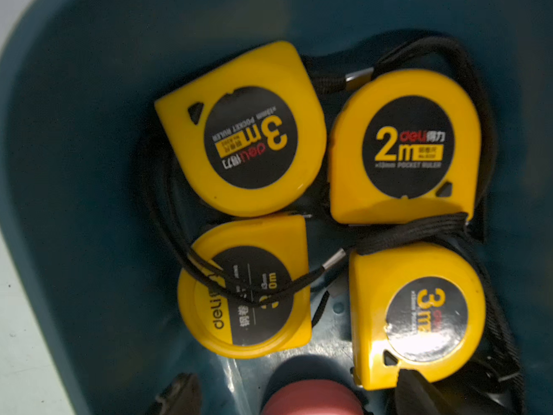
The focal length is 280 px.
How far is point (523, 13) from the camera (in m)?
0.09
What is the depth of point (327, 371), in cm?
14.5
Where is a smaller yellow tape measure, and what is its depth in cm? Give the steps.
Pixel: (417, 296)
Opposite edges: (351, 318), (485, 312)
Span in the image = √((485 − 351)² + (318 − 312)²) = 134 px
True span ≈ 5.1 cm
Distance from the camera = focal length × true span ÷ span in the image = 280 × 5.1 ÷ 134 = 10.7 cm
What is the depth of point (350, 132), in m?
0.10
